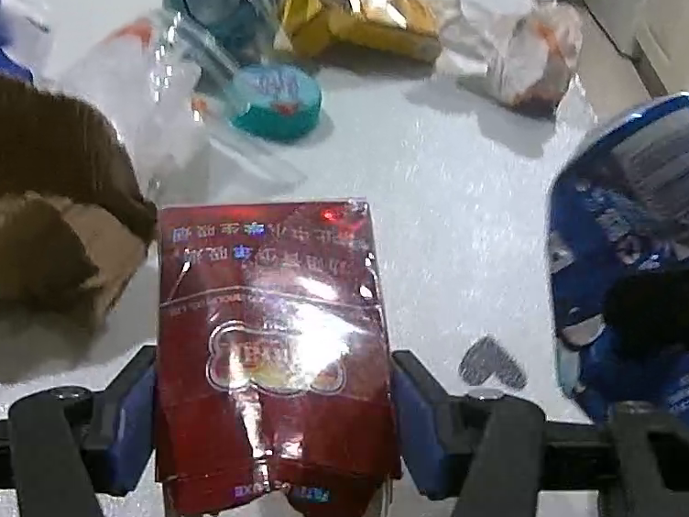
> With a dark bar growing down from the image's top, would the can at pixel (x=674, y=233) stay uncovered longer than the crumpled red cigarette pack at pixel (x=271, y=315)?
No
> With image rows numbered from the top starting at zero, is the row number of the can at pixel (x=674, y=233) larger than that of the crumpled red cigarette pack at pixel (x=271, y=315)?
No
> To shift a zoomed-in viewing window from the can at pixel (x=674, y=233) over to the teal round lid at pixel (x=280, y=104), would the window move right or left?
Left
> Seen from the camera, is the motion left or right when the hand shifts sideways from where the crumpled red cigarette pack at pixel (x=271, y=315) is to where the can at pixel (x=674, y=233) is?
Right
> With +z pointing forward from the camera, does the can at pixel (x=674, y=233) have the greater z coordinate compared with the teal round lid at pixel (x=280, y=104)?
No
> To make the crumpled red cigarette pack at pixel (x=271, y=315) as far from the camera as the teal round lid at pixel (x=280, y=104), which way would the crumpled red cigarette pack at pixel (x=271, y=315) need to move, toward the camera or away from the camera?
Away from the camera
